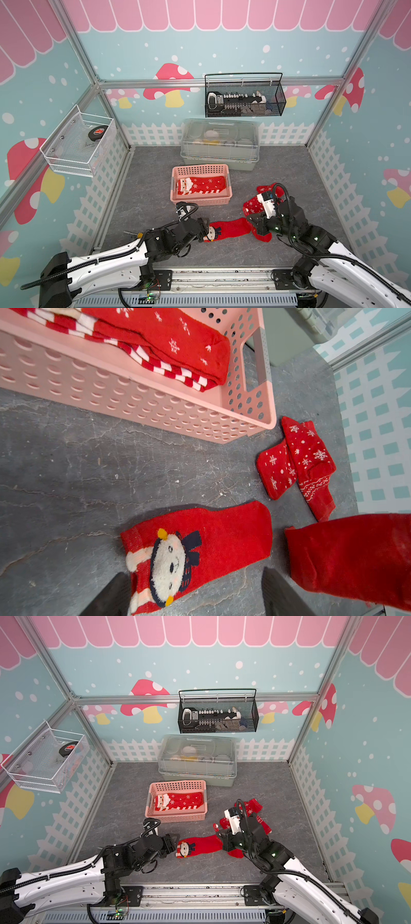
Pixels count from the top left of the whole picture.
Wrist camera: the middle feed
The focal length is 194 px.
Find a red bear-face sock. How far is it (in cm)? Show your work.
Location: (202, 546)
Opposite edges: (180, 510), (208, 582)
Size in pixels = sqrt((208 - 180)^2 + (582 - 510)^2) = 77 px
Actual size ≈ 8.7 cm
Distance from the camera = focal length * actual size / size in pixels = 194 * 8.7 / 77 = 21.9 cm
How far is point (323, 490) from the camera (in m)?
0.434
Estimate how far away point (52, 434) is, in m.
0.175
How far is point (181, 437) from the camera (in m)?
0.257
